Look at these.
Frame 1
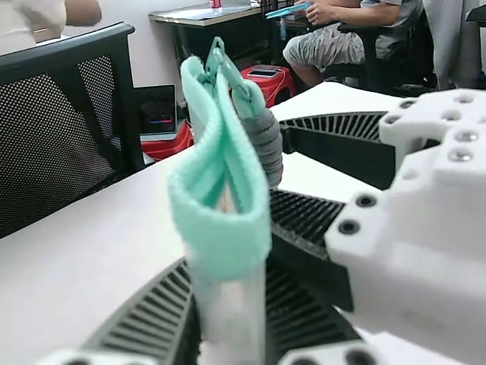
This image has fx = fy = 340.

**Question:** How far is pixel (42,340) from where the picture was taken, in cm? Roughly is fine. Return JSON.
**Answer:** {"estimate_cm": 28}

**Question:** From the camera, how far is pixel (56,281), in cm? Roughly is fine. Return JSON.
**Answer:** {"estimate_cm": 33}

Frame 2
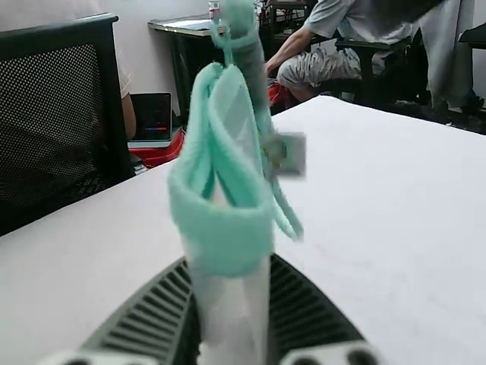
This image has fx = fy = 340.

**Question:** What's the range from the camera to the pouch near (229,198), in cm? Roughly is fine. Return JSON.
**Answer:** {"estimate_cm": 10}

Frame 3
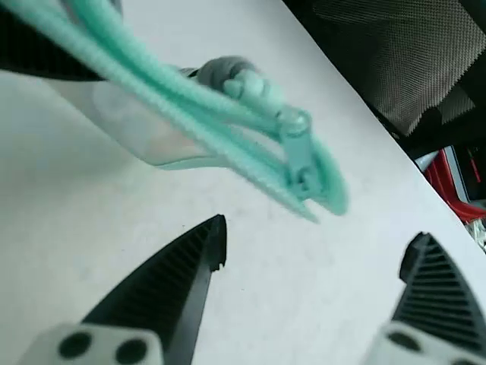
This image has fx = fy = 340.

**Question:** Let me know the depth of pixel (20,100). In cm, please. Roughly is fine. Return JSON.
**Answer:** {"estimate_cm": 27}

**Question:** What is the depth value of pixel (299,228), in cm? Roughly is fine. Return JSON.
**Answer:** {"estimate_cm": 36}

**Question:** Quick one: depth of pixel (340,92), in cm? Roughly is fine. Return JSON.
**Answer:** {"estimate_cm": 50}

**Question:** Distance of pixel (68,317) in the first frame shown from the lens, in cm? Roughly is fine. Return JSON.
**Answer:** {"estimate_cm": 30}

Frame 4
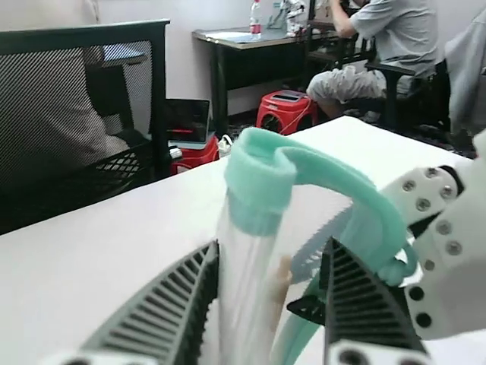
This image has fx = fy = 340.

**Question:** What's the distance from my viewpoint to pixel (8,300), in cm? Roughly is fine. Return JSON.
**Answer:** {"estimate_cm": 40}

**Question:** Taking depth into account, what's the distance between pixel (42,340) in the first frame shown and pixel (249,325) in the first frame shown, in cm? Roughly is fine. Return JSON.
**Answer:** {"estimate_cm": 27}

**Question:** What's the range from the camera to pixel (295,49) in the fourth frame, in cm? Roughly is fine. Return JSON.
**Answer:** {"estimate_cm": 243}

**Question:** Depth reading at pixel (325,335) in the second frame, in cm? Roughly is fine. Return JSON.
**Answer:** {"estimate_cm": 9}

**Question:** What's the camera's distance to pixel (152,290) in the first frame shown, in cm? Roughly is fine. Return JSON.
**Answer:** {"estimate_cm": 10}

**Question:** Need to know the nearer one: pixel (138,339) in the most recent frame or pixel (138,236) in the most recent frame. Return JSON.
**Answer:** {"estimate": "pixel (138,339) in the most recent frame"}

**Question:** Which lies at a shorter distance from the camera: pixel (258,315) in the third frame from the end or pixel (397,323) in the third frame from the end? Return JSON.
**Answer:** {"estimate": "pixel (258,315) in the third frame from the end"}

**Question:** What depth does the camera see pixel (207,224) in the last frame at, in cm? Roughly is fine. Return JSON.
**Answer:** {"estimate_cm": 49}

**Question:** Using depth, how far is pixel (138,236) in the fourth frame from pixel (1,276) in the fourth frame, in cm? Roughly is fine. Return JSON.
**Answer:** {"estimate_cm": 17}

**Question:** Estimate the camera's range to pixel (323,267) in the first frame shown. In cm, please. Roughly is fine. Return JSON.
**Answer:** {"estimate_cm": 10}

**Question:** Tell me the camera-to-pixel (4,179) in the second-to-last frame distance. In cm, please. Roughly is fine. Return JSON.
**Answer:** {"estimate_cm": 24}

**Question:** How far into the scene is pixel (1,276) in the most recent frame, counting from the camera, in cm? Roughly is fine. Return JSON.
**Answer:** {"estimate_cm": 43}

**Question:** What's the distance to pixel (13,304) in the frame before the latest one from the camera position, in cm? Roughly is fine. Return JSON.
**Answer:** {"estimate_cm": 22}

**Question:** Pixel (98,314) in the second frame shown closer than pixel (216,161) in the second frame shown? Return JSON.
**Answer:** {"estimate": false}

